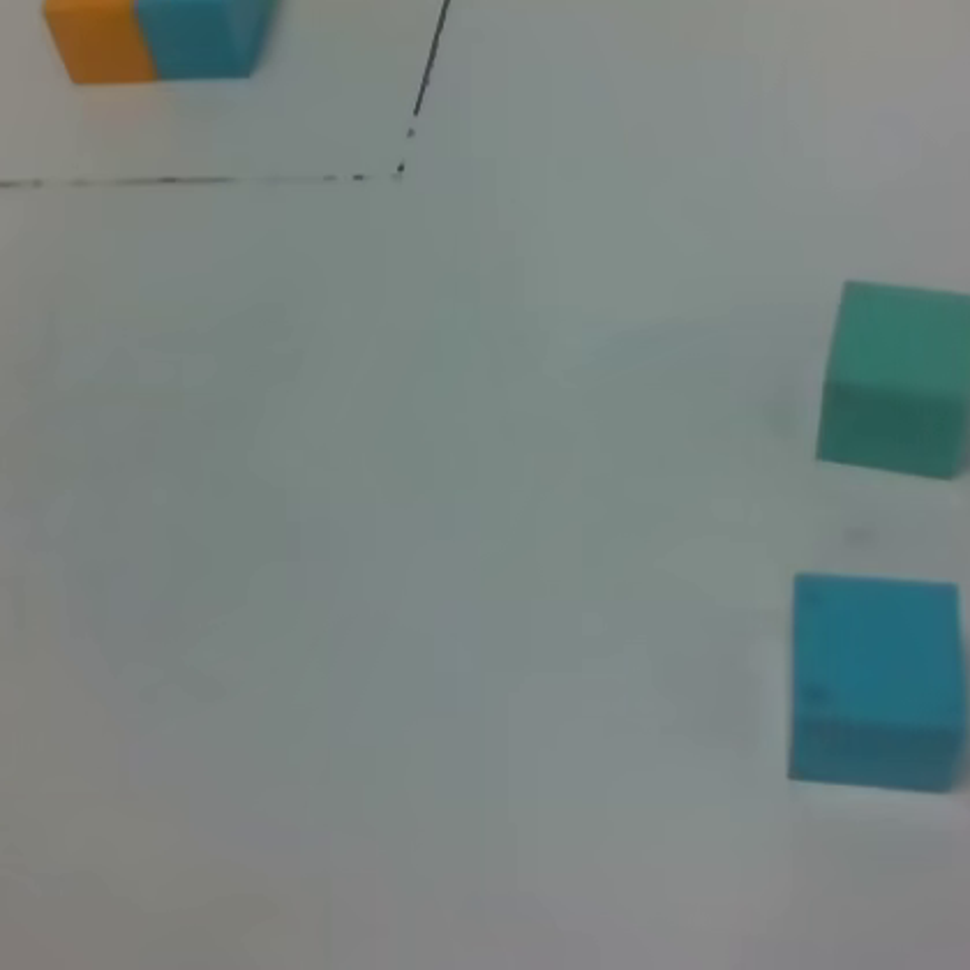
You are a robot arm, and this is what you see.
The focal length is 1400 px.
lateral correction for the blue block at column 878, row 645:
10.9 cm right.
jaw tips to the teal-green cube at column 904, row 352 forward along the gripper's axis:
26.2 cm.
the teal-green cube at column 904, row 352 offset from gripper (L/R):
13.3 cm right.
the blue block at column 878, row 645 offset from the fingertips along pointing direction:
19.1 cm.
